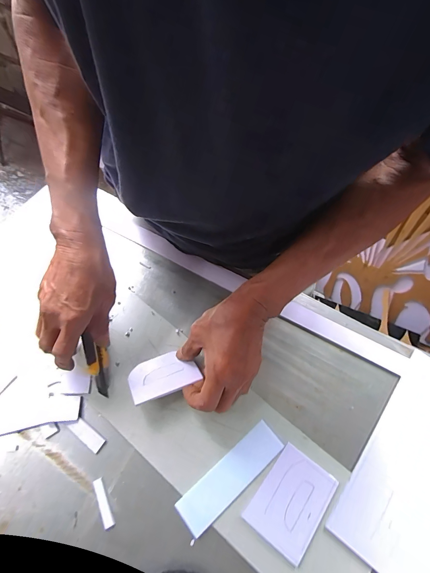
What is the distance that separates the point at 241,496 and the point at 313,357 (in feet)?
0.607

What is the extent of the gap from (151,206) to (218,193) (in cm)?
9.4

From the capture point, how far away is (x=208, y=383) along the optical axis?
12.25 inches

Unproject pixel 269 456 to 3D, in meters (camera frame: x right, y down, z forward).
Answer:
(0.063, 0.198, 0.348)

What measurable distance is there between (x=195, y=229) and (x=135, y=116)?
128mm

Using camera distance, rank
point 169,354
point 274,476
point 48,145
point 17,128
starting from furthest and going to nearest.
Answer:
point 17,128 → point 169,354 → point 274,476 → point 48,145

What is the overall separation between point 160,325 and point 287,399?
0.193m

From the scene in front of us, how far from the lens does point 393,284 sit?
3.571 feet

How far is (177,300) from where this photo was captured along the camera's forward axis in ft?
1.435

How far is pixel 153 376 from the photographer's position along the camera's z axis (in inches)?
14.49

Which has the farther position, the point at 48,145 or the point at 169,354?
the point at 169,354

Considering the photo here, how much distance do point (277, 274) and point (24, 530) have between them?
0.383 meters

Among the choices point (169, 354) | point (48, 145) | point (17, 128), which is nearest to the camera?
point (48, 145)

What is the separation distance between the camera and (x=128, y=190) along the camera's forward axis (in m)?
0.312

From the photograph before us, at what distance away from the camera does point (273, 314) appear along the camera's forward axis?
345 mm

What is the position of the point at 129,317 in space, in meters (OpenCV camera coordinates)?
(-0.118, 0.043, 0.416)

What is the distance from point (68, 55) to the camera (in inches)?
11.34

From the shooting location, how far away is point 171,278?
449 millimetres

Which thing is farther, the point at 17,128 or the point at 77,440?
the point at 17,128

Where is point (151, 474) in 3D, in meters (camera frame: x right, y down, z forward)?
(-0.072, 0.215, 0.343)

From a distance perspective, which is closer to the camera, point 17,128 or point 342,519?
point 342,519

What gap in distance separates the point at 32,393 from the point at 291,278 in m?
0.346

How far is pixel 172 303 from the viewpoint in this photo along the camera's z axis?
436mm
